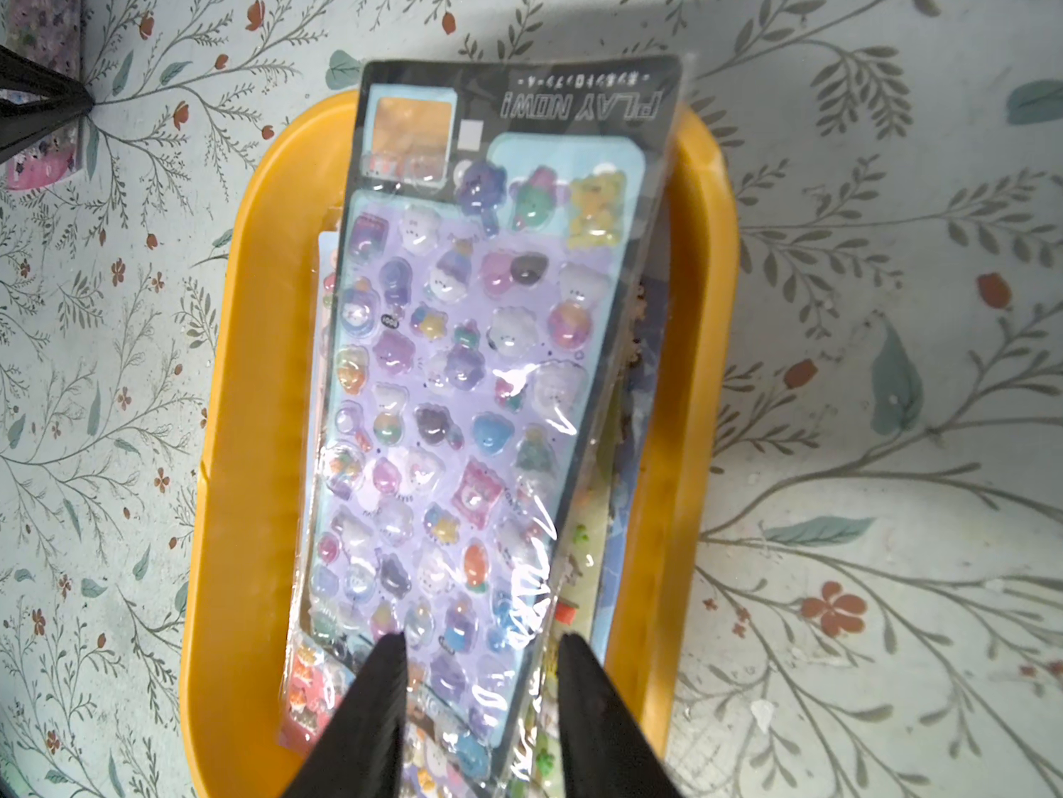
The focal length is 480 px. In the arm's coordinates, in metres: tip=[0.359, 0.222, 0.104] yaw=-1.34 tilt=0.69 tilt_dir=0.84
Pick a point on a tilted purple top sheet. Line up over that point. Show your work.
Tilted purple top sheet: pixel (444, 384)
Going straight down, the gripper lands at: (546, 603)
Offset right in the image ≈ -0.030 m
Offset up in the image ≈ 0.055 m
Image right, in the arm's axes = (cos(yaw), sin(yaw)) = (cos(-1.34), sin(-1.34)) = (0.229, -0.973)
Image up, in the arm's axes = (-sin(yaw), cos(yaw)) = (0.973, 0.229)
Move = offset right * image right + offset up * image up = -0.030 * (0.229, -0.973) + 0.055 * (0.973, 0.229) = (0.047, 0.042) m
Target = tip + move = (0.359, 0.222) + (0.047, 0.042) = (0.406, 0.264) m
Length of the move = sqrt(0.047^2 + 0.042^2) = 0.063 m
Already lined up (within 0.02 m)? 0.063 >= 0.02, so no
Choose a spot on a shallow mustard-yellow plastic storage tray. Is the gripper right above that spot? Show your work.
Shallow mustard-yellow plastic storage tray: pixel (237, 415)
Going straight down, the gripper lands at: (546, 603)
Offset right in the image ≈ -0.117 m
Offset up in the image ≈ 0.047 m
Image right, in the arm's axes = (cos(yaw), sin(yaw)) = (cos(-1.34), sin(-1.34)) = (0.229, -0.973)
Image up, in the arm's axes = (-sin(yaw), cos(yaw)) = (0.973, 0.229)
Move = offset right * image right + offset up * image up = -0.117 * (0.229, -0.973) + 0.047 * (0.973, 0.229) = (0.019, 0.125) m
Target = tip + move = (0.359, 0.222) + (0.019, 0.125) = (0.378, 0.347) m
Length of the move = sqrt(0.019^2 + 0.125^2) = 0.126 m
Lined up (within 0.02 m)? 0.126 >= 0.02, so no
